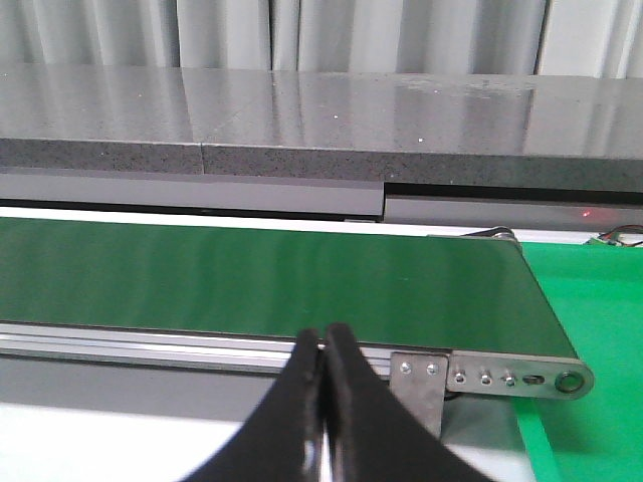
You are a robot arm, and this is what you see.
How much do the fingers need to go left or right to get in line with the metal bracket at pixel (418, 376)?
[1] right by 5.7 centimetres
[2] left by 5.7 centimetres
1
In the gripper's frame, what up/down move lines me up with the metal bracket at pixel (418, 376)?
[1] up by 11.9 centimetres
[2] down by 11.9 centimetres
2
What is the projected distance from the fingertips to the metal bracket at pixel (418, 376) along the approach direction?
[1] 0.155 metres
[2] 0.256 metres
1
